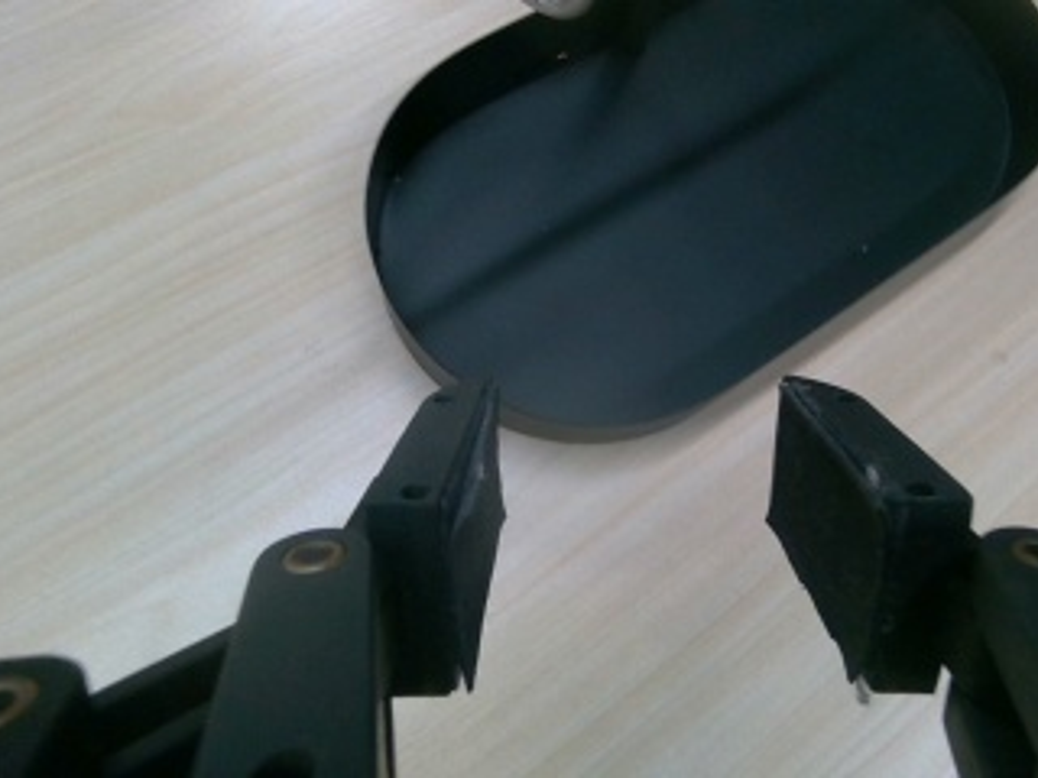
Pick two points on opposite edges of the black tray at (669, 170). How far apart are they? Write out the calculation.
True span ~ 24.1 cm
Edges: (368, 218), (971, 218)
Apparent span = 971 - 368 = 603 px
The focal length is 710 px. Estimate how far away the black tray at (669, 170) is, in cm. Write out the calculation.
Depth = focal length * true span / apparent span = 710 * 24.1 / 603 = 28.4 cm
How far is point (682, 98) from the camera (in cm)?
29.0
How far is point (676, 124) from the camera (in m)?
0.286
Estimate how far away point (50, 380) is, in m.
0.230
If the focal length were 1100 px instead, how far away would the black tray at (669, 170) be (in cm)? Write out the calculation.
Depth = focal length * true span / apparent span = 1100 * 24.1 / 603 = 44.0 cm
